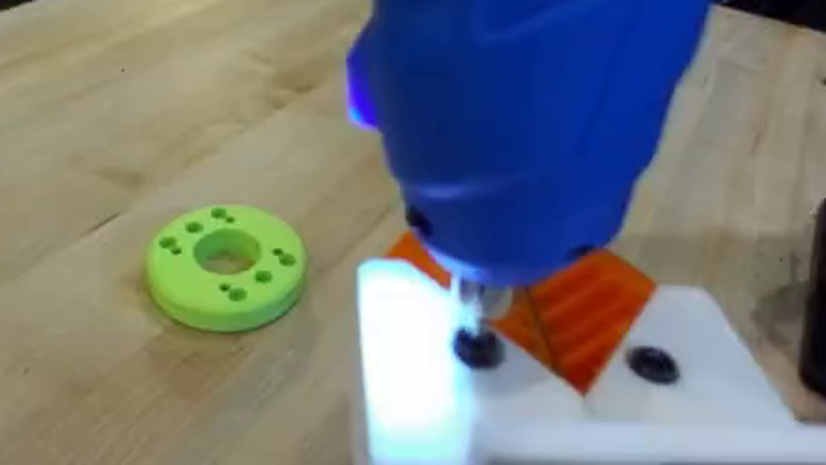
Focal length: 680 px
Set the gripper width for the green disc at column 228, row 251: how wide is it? 8.7 centimeters or so.
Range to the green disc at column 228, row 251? About 40.5 centimeters.
